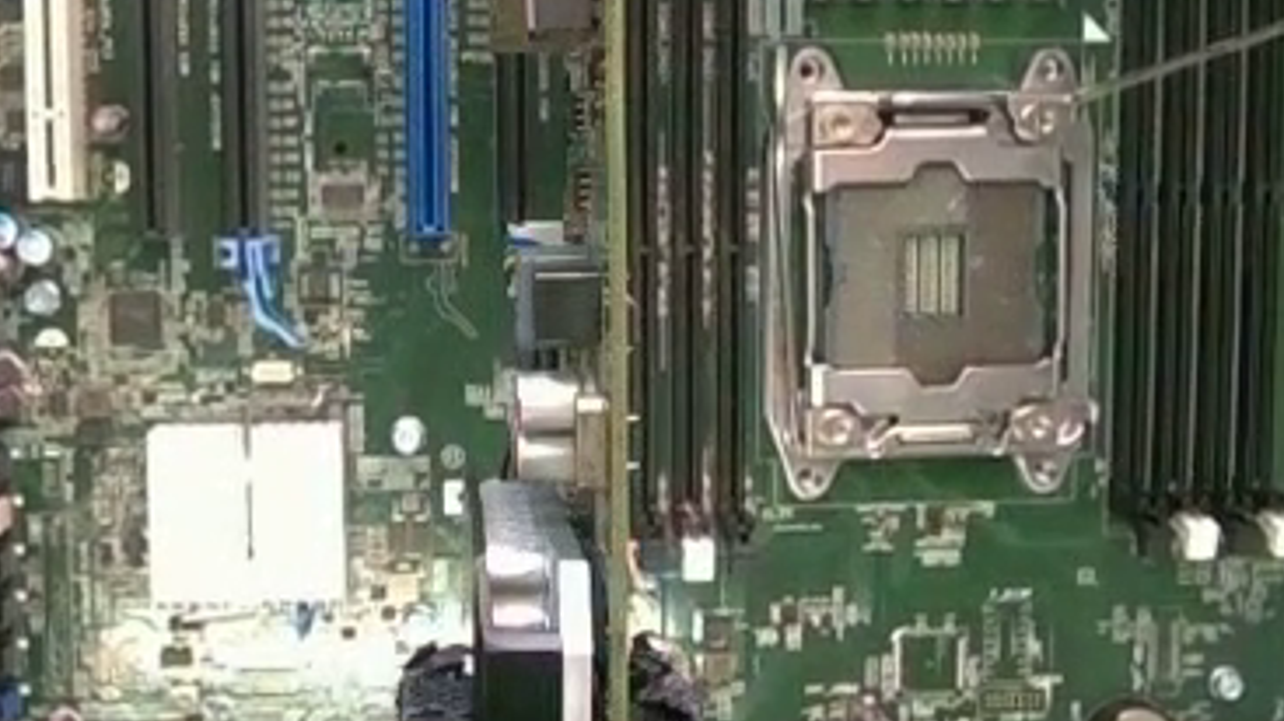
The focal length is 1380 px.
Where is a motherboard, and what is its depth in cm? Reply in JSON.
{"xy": [956, 365], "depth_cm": 31.8}
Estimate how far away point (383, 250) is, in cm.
31.5
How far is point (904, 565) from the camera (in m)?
0.324
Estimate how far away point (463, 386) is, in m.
0.317
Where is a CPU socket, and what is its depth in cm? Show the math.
Position in the image: (925, 208)
Endpoints: (930, 92), (930, 456)
Size in the image = 456 - 92 = 364 px
Physical size: about 8.3 cm
Depth = focal length * physical size / size in the image = 1380 * 8.3 / 364 = 31.5 cm
